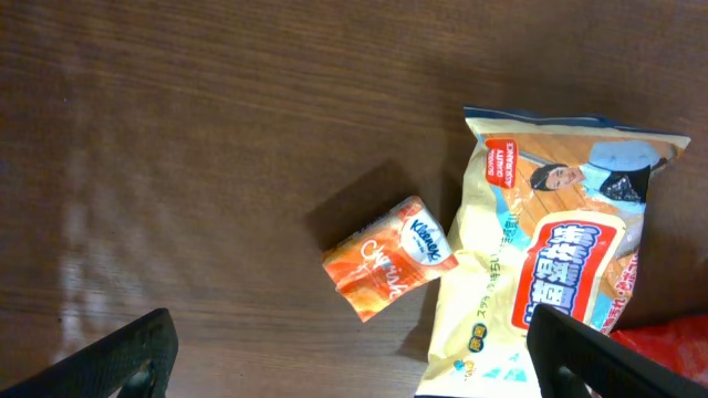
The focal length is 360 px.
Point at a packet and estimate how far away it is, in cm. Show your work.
Location: (544, 236)
Opposite edges: (451, 247), (635, 278)
Size in pixels = sqrt((635 - 451)**2 + (278 - 247)**2) = 187 px
Actual size ~ 11.9 cm
Depth = focal length * actual size / size in pixels = 360 * 11.9 / 187 = 22.9 cm
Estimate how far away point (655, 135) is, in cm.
18.9
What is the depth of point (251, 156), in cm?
23.9
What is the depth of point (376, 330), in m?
0.27
